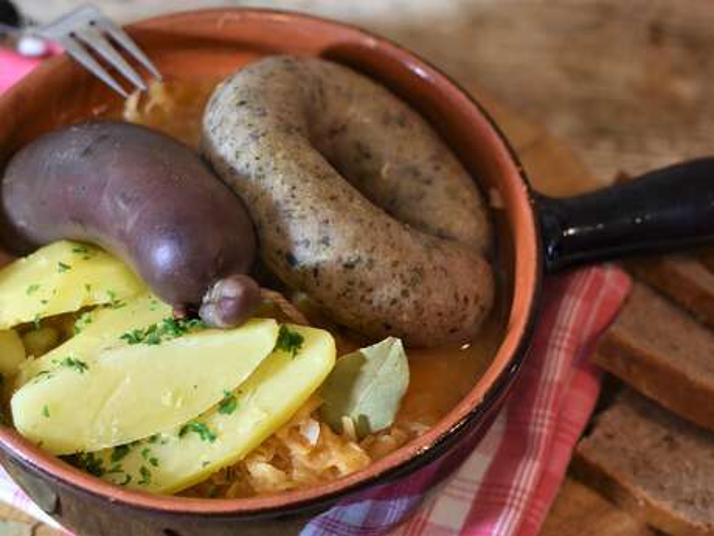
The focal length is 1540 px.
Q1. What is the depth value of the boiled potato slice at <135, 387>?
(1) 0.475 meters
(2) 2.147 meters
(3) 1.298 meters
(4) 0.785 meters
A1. 1

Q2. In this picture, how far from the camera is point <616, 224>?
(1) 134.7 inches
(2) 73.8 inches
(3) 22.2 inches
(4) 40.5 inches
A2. 3

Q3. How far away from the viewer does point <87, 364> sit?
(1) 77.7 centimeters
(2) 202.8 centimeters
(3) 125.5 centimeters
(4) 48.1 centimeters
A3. 4

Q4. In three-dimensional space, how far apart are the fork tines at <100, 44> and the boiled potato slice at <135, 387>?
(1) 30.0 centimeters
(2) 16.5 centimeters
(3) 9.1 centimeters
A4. 2

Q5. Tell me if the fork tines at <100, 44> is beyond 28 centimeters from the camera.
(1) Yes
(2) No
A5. 1

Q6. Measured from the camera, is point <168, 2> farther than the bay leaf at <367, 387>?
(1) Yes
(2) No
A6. 1

